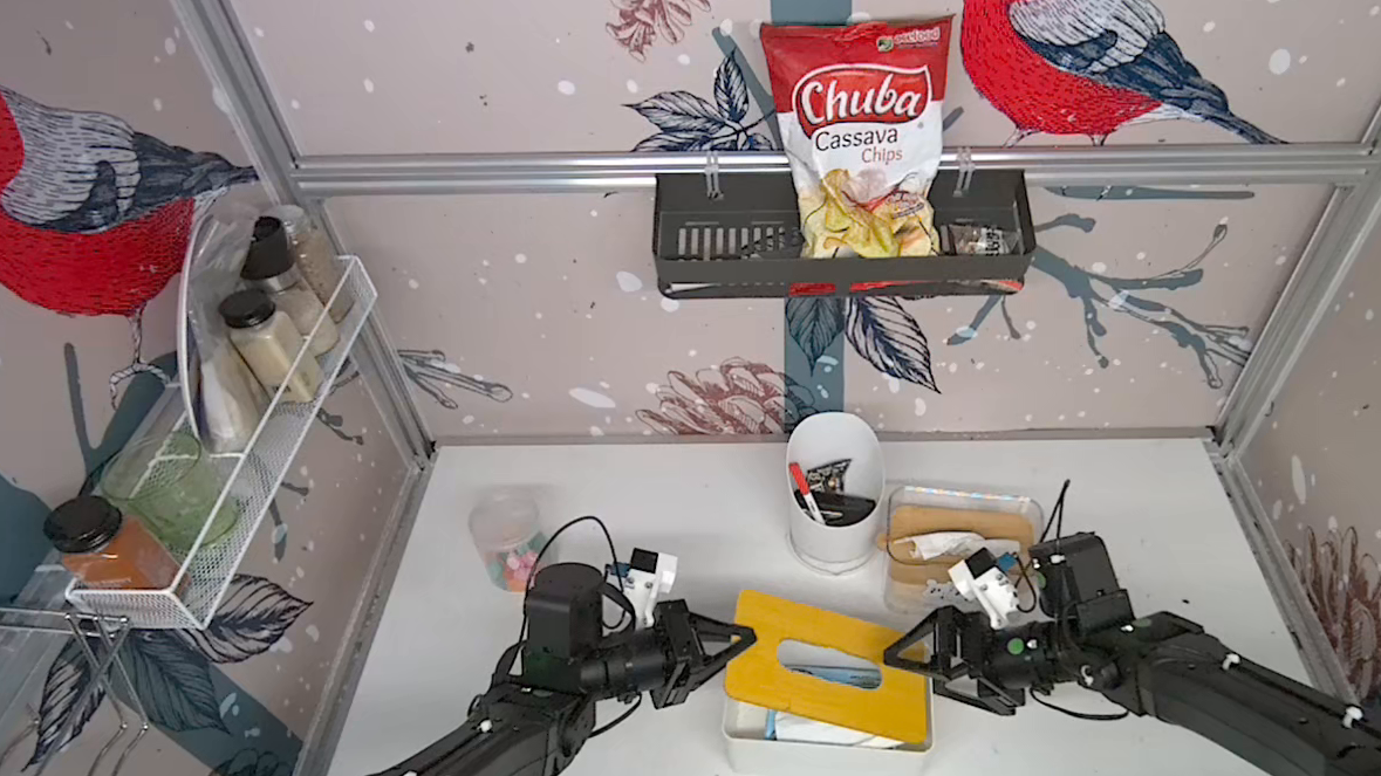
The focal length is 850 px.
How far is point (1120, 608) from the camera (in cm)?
72.6
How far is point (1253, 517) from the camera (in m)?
1.200
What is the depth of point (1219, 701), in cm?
57.4
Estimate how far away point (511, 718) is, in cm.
63.9
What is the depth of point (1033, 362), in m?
1.209
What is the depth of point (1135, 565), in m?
1.092
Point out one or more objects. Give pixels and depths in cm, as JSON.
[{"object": "white pen holder cup", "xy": [834, 460], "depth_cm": 105.1}]
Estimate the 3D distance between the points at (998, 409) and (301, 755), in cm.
101.0
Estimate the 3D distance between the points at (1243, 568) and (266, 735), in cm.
118.0
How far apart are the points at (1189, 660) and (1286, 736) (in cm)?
9.9
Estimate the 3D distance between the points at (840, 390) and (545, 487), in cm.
44.0
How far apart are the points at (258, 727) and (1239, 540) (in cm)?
120.2
